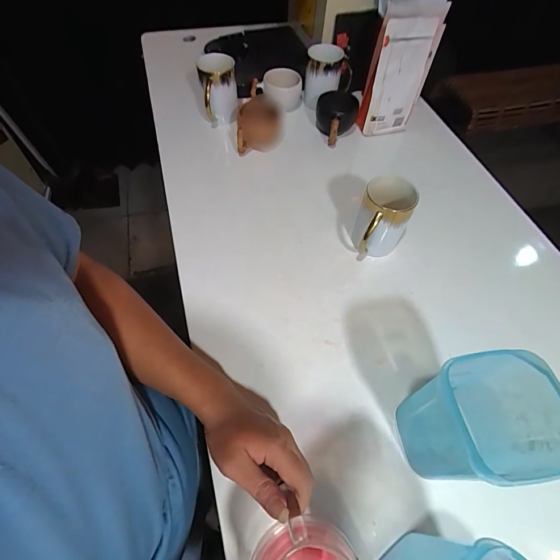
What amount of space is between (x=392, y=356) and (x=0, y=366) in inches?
16.01

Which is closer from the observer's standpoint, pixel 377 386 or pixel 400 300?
pixel 377 386

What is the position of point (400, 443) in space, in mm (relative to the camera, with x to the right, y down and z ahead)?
(140, 191, 395)

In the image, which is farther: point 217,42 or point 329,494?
point 217,42

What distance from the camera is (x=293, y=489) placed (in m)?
0.302

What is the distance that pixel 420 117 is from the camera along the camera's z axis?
755 mm

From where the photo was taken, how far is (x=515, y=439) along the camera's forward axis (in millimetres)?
333

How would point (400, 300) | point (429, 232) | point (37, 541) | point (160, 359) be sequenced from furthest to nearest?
point (429, 232), point (400, 300), point (160, 359), point (37, 541)

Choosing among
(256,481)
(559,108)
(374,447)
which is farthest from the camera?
(559,108)

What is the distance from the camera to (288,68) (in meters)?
0.710

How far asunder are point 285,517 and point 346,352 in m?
0.214

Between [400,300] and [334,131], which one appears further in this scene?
[334,131]

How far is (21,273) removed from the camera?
195 millimetres

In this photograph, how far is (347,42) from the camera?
0.710 metres

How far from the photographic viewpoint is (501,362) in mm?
310

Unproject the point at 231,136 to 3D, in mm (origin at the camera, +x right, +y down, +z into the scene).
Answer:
(-97, -288, 680)

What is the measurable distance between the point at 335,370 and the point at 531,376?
206 millimetres

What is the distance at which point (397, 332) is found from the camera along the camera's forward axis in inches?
18.21

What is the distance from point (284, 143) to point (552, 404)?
64.2 centimetres

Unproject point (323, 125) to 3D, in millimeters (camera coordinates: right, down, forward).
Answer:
(87, -308, 676)

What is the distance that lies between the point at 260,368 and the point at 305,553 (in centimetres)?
19.0

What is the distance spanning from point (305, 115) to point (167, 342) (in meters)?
0.608

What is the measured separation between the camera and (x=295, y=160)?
0.731 meters
